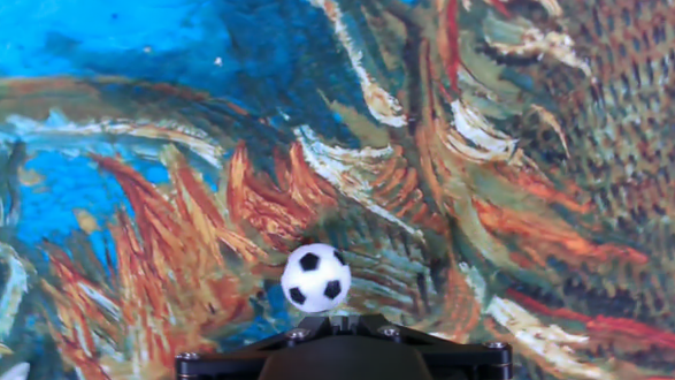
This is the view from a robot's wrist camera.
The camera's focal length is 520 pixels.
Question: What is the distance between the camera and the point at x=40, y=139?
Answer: roughly 0.271m

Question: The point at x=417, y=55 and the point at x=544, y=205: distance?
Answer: roughly 0.110m

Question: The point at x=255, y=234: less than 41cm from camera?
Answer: yep

